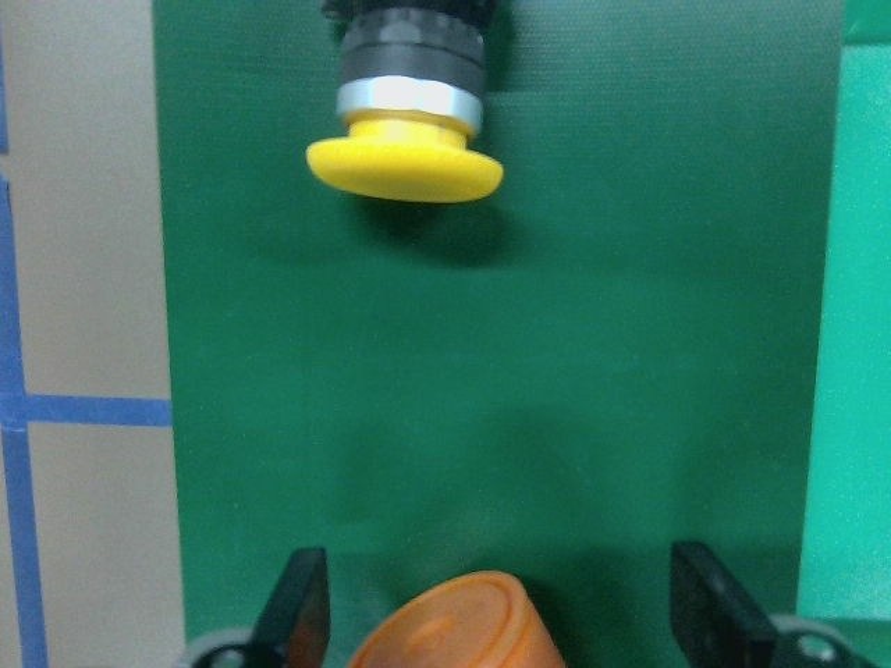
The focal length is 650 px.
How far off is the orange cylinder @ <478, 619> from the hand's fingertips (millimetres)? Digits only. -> 28
